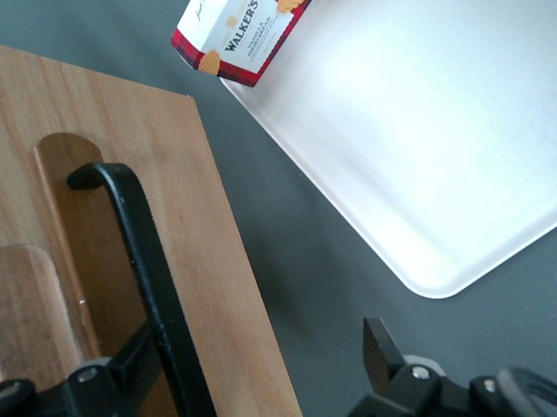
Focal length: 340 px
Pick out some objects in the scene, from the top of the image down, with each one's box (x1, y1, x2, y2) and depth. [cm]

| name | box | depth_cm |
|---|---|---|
| white plastic tray | [225, 0, 557, 298] | 31.9 |
| red white cookie box | [171, 0, 311, 86] | 33.1 |

